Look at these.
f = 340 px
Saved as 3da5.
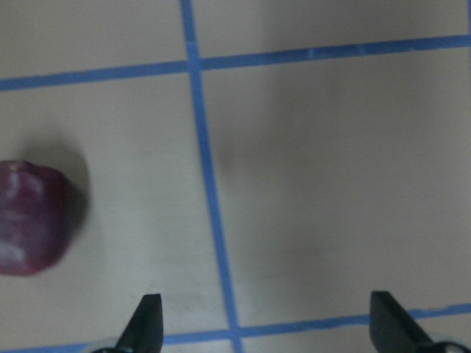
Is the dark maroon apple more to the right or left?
Left.
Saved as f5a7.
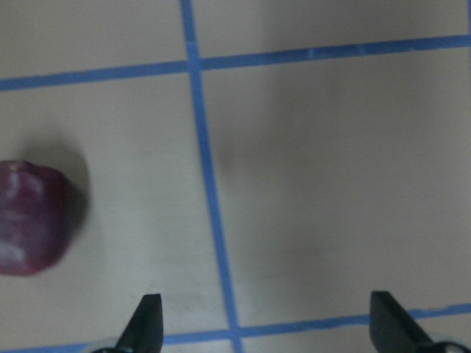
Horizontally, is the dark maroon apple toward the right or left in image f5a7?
Left.
